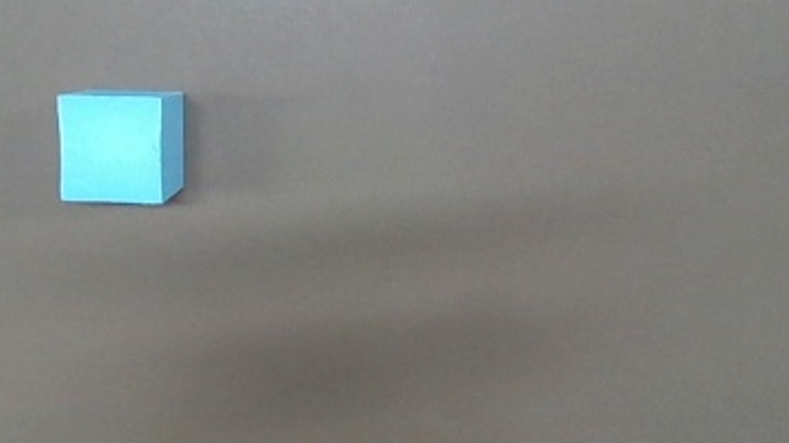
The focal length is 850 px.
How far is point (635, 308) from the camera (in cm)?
55.5
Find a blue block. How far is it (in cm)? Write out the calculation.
Location: (123, 136)
Opposite edges: (119, 92), (119, 201)
Apparent size = 201 − 92 = 109 px
True size ≈ 6.2 cm
Depth = focal length × true size / apparent size = 850 × 6.2 / 109 = 48.3 cm
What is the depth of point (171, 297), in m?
0.561
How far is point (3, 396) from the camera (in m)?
0.577
